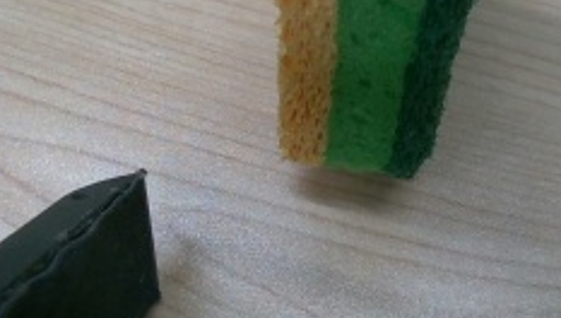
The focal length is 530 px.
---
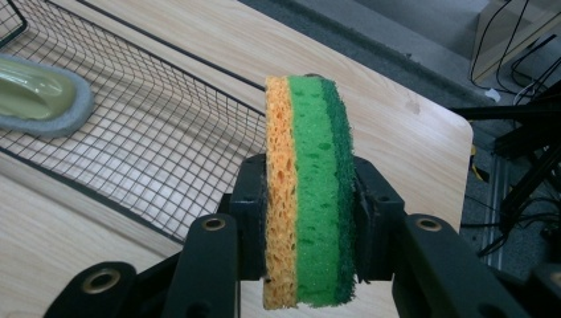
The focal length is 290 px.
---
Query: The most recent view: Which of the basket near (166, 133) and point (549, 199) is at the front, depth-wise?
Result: basket near (166, 133)
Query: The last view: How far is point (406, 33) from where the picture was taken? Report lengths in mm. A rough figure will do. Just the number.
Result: 1436
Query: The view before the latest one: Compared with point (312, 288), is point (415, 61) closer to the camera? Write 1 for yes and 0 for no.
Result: 1
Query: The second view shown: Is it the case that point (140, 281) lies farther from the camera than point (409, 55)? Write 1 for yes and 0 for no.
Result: 0
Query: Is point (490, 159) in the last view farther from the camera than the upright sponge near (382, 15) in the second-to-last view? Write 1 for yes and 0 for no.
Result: 1
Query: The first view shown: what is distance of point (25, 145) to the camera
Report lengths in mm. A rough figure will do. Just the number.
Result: 120
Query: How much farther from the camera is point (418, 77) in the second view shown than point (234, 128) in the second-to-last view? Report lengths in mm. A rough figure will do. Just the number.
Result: 1215
